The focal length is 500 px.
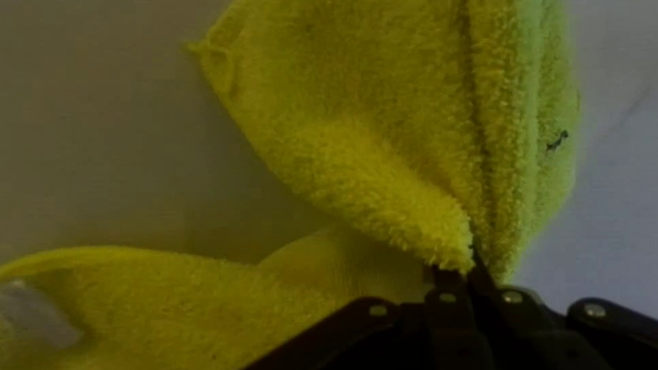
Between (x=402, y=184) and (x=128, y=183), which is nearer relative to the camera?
(x=402, y=184)

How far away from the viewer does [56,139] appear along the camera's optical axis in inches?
7.65

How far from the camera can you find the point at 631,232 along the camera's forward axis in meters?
0.235

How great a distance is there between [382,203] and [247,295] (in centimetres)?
6.4

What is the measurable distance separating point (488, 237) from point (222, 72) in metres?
0.107

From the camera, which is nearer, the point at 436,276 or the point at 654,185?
the point at 436,276

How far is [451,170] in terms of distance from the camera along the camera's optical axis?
147 millimetres

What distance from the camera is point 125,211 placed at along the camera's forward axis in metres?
0.209

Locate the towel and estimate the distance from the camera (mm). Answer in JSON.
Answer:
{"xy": [359, 122], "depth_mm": 158}

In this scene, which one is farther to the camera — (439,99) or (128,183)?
(128,183)

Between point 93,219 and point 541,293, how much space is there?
0.211m

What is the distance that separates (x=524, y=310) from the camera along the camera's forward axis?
0.118 m

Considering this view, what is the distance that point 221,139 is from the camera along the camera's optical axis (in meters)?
0.200

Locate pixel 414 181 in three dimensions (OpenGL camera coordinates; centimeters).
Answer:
(2.6, 0.1, -15.0)

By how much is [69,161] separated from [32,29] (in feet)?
0.158

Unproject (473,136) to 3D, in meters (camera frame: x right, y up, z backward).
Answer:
(0.042, 0.014, -0.144)

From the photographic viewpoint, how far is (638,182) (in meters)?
0.224

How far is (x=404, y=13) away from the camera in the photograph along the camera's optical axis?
148 mm
